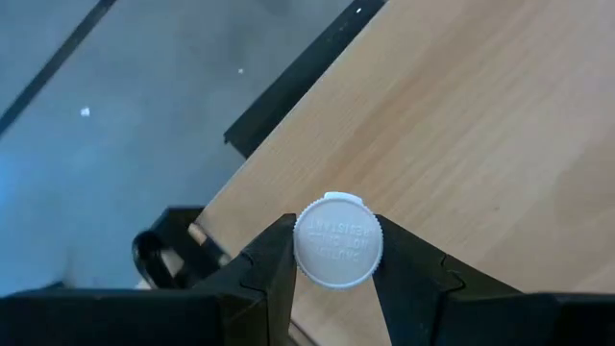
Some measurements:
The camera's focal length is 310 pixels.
The spot at pixel (161, 74) — depth (meters)? No need to be exact.
=> 1.31m.
The spot at pixel (71, 82) — depth (meters)? No need to be exact.
=> 1.38m.
The held bottle at (337, 239) — depth (meters)? No need to be exact.
=> 0.09m.
The spot at pixel (509, 87) — depth (meters)? No need to be exact.
=> 0.14m.
The spot at pixel (255, 66) — depth (meters)? No need to be exact.
=> 1.24m.
The spot at pixel (156, 53) — depth (meters)? No need to be exact.
=> 1.32m.
What is the distance between the spot at pixel (71, 82) and the held bottle at (337, 239), measured point to point (meters)? No need to be exact.
=> 1.73m.
